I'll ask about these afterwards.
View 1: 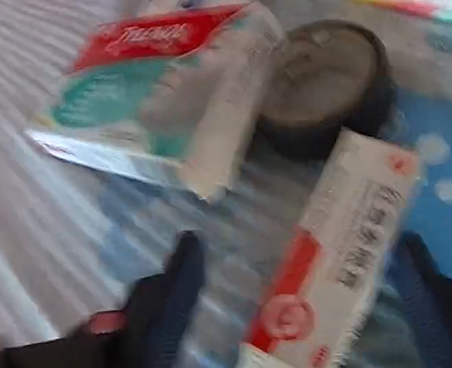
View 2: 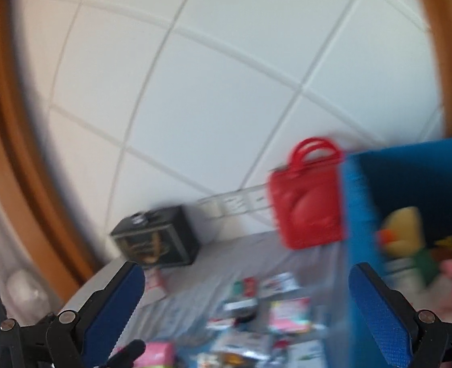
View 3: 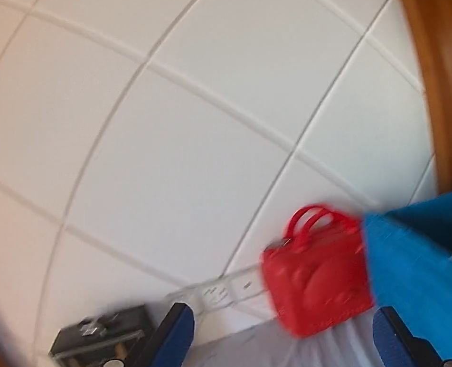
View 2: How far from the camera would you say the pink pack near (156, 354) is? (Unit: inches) 17.7
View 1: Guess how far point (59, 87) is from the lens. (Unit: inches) 7.1
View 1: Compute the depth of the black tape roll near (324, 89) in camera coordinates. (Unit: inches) 5.3
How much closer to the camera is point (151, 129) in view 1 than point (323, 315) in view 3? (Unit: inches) 17.3
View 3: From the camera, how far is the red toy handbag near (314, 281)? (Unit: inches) 22.2
